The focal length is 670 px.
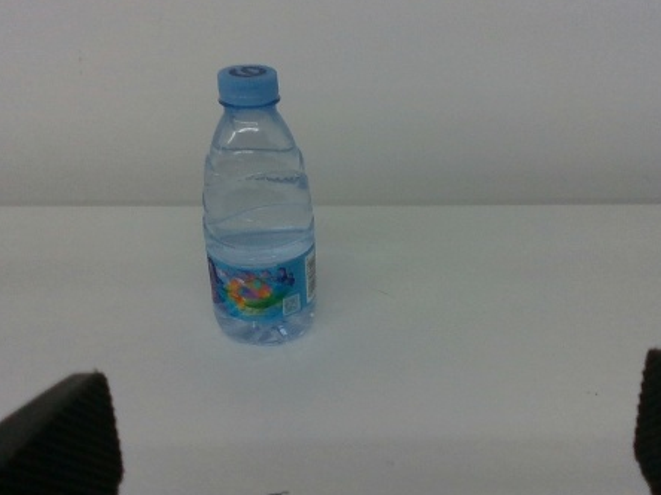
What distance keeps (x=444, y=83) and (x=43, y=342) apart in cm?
38.4

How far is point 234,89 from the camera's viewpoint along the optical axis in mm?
339

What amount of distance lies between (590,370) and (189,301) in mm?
267

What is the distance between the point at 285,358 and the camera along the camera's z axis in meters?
0.416

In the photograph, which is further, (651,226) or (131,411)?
(651,226)

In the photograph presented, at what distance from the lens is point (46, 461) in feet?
0.328

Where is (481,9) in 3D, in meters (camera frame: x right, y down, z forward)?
(0.126, -0.198, 0.560)

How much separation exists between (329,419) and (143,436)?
9.9cm

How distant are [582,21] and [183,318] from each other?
407 mm

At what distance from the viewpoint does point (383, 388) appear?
0.392 meters

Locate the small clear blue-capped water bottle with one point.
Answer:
(262, 204)

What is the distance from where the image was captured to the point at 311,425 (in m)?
0.366

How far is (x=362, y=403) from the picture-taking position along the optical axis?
0.382m

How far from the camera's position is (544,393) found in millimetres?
391

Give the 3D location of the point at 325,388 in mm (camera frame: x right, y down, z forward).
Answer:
(-3, 83, 392)

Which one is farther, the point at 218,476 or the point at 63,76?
the point at 63,76

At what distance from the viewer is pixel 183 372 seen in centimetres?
40.5

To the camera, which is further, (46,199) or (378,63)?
(46,199)
